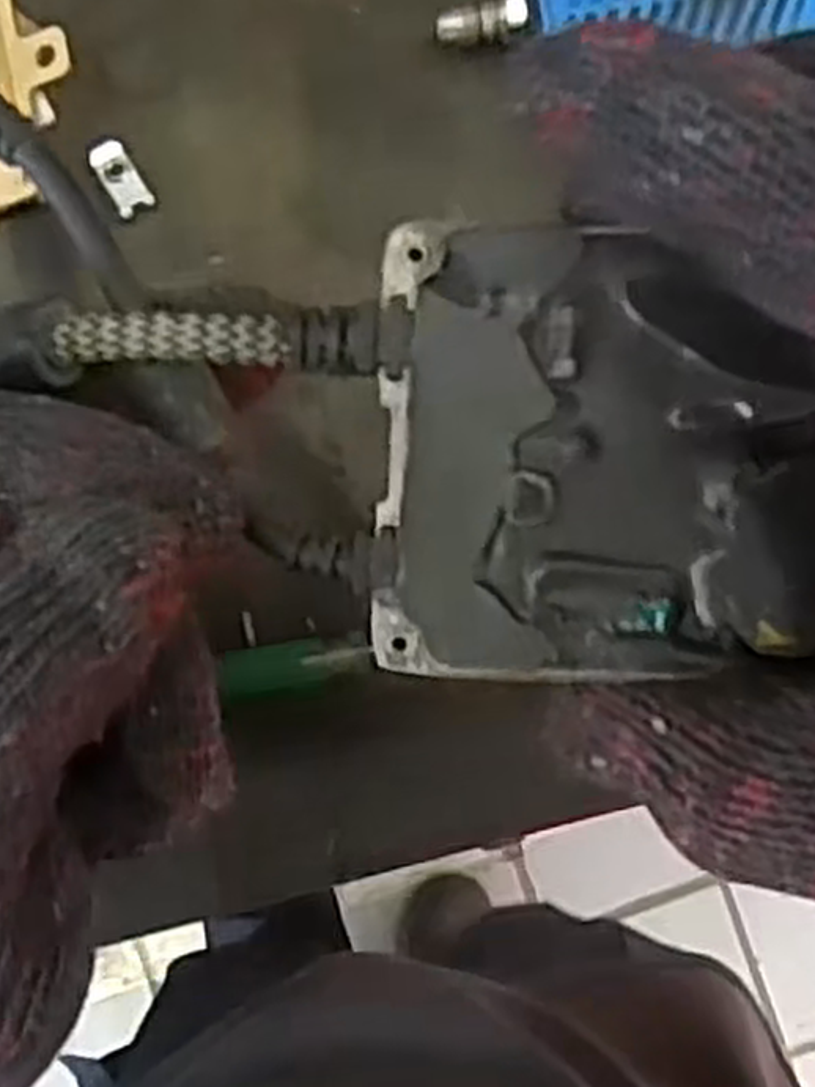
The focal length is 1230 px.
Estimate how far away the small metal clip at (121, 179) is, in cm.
38.5
